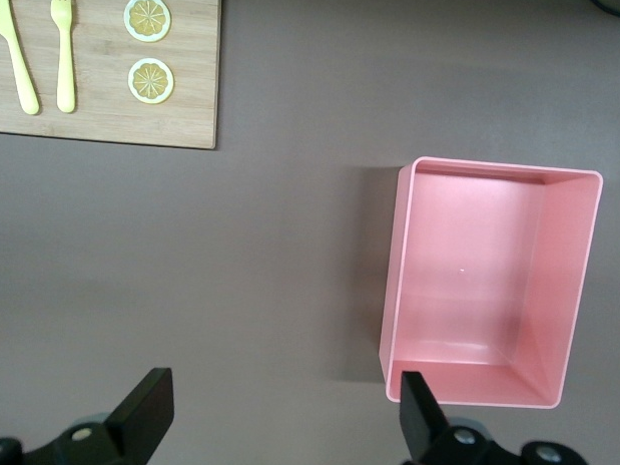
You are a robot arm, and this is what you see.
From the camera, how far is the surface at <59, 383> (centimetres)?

Roughly 59.9 centimetres.

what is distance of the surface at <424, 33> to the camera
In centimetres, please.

Roughly 53.9 centimetres.

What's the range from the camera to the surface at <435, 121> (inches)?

Roughly 21.9 inches.

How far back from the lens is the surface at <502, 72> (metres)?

Roughly 0.548 metres.

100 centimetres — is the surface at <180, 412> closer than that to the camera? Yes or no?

Yes.

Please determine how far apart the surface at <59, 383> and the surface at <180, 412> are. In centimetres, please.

Roughly 19.1 centimetres.

